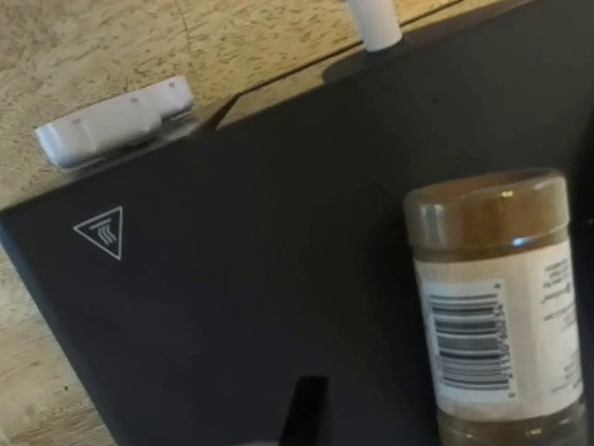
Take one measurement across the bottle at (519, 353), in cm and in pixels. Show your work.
Physical size ≈ 4.0 cm
Opposite edges: (432, 364), (577, 347)
Size in pixels = sqrt((577 - 432)^2 + (364 - 347)^2) = 146 px
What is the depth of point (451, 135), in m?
0.200
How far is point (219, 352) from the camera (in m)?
0.218
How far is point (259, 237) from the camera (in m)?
0.207
